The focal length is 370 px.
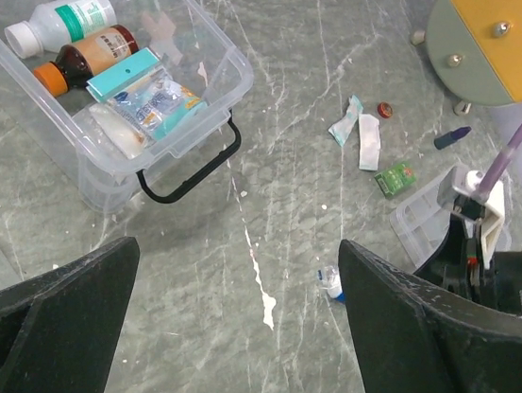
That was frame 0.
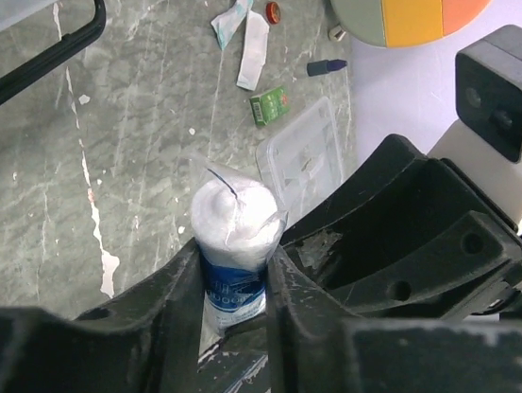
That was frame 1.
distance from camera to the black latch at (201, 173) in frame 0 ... 31.9 centimetres
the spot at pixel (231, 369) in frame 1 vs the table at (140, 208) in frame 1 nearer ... the table at (140, 208) in frame 1
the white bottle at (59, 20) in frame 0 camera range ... 34.4 centimetres
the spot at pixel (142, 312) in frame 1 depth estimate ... 7.5 centimetres
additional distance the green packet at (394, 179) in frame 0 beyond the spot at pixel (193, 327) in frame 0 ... 16.8 centimetres
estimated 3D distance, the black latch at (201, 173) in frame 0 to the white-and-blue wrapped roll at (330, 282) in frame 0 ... 20.8 centimetres
